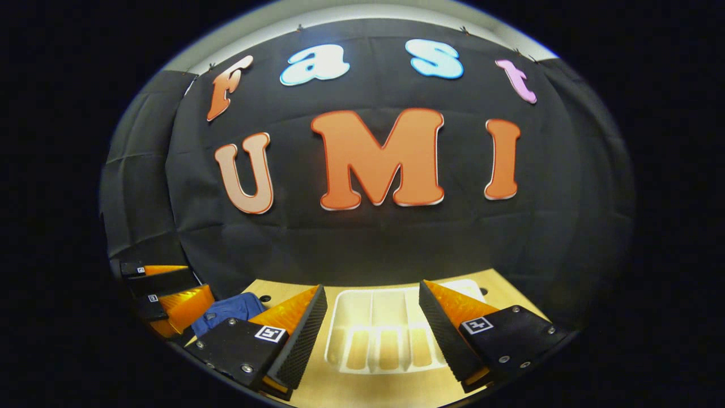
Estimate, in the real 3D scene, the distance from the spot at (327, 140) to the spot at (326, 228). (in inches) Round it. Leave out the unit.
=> 11
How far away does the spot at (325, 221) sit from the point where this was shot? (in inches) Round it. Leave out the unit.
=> 20
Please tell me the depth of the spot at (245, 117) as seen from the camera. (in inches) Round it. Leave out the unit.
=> 16
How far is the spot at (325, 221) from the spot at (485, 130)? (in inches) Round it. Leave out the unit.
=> 21
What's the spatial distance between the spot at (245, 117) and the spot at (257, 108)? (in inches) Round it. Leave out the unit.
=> 2
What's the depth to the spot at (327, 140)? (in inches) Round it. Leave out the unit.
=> 16
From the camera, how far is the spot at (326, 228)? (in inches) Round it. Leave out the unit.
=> 20
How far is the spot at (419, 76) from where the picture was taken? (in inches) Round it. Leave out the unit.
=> 14
